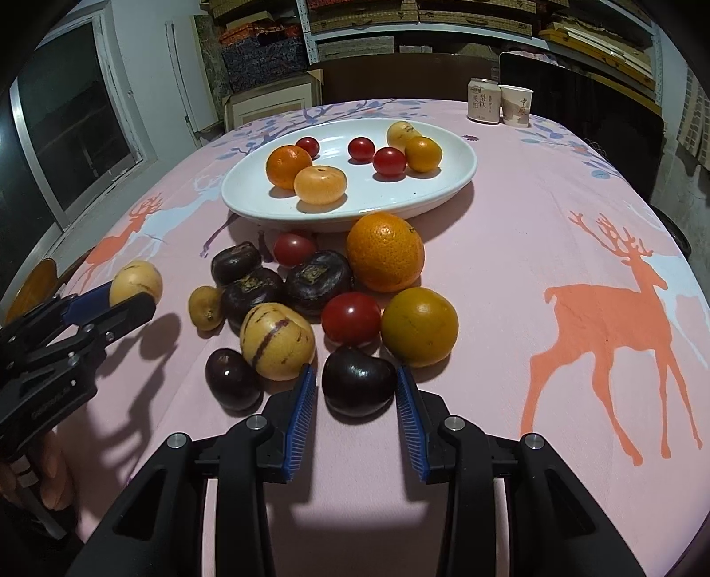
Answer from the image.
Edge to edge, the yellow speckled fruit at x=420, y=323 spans 3.6 cm.
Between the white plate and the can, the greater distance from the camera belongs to the can.
